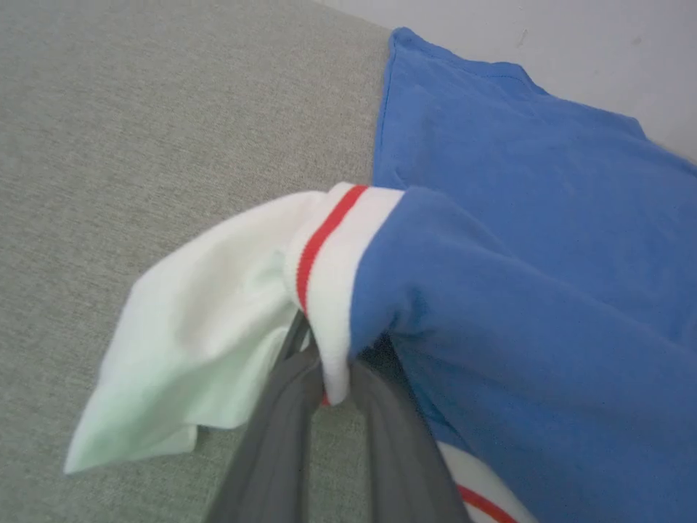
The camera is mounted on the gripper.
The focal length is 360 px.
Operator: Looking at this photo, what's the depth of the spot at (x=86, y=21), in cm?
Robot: 21.5 cm
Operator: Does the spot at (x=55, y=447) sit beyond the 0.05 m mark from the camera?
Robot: yes
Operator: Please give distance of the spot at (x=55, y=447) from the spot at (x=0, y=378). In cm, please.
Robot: 3.0 cm
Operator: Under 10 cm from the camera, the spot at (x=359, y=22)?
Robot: no
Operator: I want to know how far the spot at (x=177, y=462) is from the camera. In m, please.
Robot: 0.114 m
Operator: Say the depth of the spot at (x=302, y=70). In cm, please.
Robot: 23.0 cm
